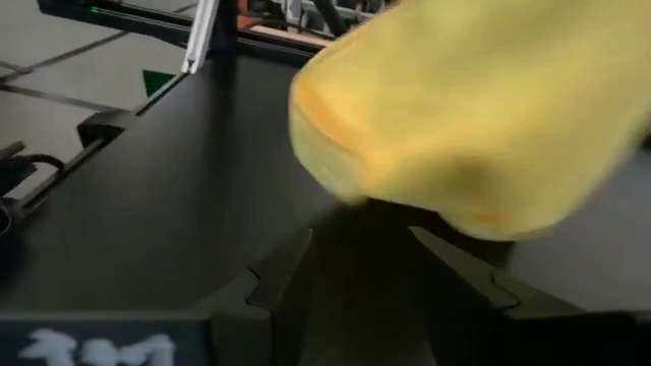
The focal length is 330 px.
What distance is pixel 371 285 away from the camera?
0.742 feet

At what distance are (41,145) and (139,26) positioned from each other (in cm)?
127.0

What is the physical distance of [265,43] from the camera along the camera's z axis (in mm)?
529

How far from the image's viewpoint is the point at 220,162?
0.971 ft

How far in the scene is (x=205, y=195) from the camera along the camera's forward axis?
0.855ft

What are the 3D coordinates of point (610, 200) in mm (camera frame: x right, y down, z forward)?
(332, 20, 382)

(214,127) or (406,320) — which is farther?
(214,127)

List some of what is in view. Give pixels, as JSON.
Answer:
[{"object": "towel", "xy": [478, 112]}]

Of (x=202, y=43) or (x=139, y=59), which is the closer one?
(x=202, y=43)

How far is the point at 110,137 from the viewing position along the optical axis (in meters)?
0.30

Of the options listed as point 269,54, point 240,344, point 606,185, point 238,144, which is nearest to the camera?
point 240,344

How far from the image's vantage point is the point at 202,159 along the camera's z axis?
295mm

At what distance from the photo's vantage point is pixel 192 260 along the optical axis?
21.3 cm

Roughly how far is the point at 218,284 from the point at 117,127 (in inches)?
7.70

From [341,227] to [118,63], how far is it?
2394mm

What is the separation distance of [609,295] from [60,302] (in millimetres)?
383

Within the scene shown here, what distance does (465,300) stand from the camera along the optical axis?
2.72 inches

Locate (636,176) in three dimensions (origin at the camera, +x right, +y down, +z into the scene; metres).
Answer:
(0.425, -0.011, 0.448)
